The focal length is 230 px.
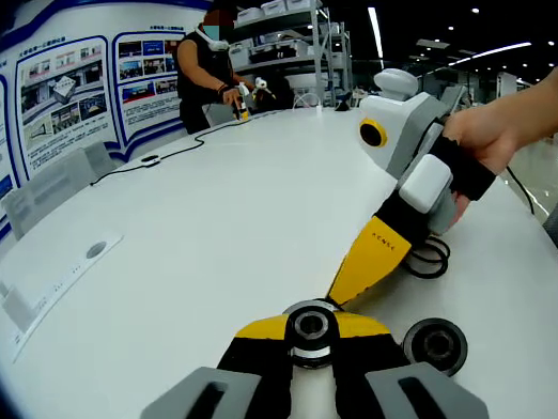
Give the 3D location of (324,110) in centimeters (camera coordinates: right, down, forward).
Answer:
(25.9, -59.3, 124.4)

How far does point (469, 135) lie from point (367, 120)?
89 mm

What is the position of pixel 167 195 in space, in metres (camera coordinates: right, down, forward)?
(-0.205, -0.026, 0.378)

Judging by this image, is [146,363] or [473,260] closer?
[146,363]

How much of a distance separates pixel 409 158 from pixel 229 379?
0.613 feet

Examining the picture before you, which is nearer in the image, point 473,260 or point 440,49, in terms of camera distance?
point 473,260

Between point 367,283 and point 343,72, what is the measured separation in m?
3.556

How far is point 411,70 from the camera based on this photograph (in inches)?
179.96

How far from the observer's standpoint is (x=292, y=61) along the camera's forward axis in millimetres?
1817

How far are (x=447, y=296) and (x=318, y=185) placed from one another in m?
0.233

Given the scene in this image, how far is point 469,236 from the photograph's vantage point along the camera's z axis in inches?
6.81

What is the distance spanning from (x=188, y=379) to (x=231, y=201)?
27.0cm

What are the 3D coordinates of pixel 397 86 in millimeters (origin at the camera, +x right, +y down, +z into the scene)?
(97, -106, 152)

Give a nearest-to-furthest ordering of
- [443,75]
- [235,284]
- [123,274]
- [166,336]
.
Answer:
1. [166,336]
2. [235,284]
3. [123,274]
4. [443,75]

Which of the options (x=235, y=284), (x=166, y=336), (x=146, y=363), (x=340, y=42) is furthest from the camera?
(x=340, y=42)

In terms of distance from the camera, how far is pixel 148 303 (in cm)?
16.6

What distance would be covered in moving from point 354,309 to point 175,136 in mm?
2490

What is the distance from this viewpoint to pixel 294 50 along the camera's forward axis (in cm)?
184.7

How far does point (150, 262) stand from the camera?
216mm

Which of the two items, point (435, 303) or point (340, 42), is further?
point (340, 42)

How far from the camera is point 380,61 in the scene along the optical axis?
4.675 metres

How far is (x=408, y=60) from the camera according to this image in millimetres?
4457

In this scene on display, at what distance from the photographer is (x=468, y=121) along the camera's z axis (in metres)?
0.120
